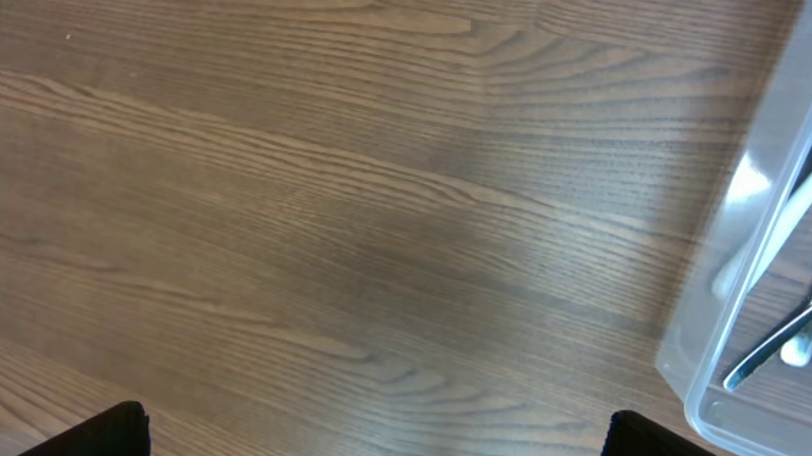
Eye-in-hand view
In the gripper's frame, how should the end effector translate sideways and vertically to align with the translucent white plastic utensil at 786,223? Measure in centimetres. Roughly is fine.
Shift 29 cm right and 5 cm down.
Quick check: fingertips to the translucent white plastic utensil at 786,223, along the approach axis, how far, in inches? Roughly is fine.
Approximately 9 in.
